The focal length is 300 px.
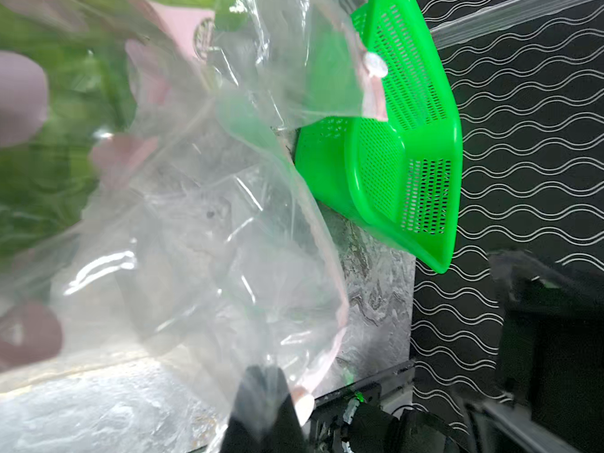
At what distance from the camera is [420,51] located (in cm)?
42.4

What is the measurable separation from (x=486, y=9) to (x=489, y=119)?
23.9 cm

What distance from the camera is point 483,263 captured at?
675 mm

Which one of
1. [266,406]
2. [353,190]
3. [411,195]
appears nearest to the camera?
[266,406]

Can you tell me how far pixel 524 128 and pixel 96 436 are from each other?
2.720 ft

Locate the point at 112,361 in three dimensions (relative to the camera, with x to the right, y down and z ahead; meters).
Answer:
(-0.134, 0.089, 0.200)

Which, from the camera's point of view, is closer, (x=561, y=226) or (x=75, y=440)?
(x=75, y=440)

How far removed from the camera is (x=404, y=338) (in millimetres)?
667

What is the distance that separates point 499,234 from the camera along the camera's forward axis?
0.667m

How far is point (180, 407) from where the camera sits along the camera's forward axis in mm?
247

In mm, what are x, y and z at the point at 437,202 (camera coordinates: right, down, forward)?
(236, -42, 567)

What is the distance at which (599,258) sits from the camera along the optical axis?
576 mm

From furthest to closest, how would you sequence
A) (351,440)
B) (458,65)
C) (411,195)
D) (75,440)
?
(458,65)
(411,195)
(351,440)
(75,440)

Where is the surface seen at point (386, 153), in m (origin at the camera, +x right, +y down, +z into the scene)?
(0.147, -0.124, 0.558)

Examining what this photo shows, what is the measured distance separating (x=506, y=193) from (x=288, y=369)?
0.647 m

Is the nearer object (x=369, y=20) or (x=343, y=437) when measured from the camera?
(x=369, y=20)

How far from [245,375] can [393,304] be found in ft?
1.872

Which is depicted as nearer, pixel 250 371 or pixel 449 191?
pixel 250 371

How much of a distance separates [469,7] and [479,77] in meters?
0.147

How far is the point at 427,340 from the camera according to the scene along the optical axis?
71.5 cm

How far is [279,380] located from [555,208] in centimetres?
71.8

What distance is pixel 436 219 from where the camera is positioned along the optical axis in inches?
21.95

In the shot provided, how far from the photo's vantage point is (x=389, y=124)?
558 mm
